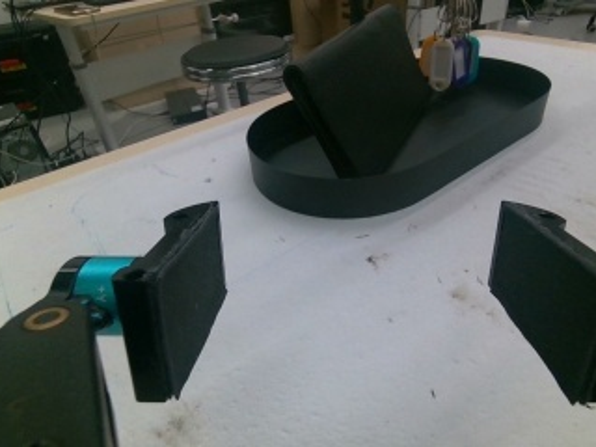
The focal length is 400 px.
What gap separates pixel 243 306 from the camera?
0.683 ft

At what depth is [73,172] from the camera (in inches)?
14.16

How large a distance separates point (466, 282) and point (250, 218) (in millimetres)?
139

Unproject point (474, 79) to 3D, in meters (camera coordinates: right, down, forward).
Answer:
(0.184, -0.151, 0.410)

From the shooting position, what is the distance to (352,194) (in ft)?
0.81

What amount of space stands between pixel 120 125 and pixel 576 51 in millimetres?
2019

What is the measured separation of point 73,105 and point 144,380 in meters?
2.50

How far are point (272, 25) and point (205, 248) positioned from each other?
279.4cm

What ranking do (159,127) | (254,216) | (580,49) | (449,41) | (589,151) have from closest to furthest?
1. (254,216)
2. (589,151)
3. (449,41)
4. (580,49)
5. (159,127)

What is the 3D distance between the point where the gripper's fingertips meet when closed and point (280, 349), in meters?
0.09

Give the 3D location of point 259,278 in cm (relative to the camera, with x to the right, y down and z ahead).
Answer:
(-2.1, 3.0, 22.4)

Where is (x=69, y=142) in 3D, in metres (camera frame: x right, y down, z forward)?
(-1.013, -0.361, 1.843)

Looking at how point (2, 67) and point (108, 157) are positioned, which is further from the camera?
point (2, 67)

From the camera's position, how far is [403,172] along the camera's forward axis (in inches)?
9.67

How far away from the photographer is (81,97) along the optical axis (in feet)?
7.11

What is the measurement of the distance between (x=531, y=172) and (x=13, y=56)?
2.51 m

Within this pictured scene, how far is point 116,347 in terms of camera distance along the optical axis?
0.20m

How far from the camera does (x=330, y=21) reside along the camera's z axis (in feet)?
7.81

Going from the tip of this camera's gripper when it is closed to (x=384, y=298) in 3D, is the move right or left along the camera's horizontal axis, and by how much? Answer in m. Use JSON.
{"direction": "right", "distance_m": 0.027}

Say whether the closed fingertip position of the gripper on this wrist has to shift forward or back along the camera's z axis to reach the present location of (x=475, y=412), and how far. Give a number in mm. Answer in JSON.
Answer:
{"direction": "forward", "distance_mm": 38}

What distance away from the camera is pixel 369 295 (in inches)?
8.06

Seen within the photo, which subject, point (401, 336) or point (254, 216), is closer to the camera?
point (401, 336)

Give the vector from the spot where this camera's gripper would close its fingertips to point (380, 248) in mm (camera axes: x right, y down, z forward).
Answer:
(31, 8, 120)

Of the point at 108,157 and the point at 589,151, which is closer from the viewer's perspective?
the point at 589,151

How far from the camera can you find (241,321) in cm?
20.0

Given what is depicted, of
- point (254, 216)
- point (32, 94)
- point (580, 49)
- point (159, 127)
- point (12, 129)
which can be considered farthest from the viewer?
point (32, 94)

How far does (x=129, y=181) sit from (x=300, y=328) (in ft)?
0.70
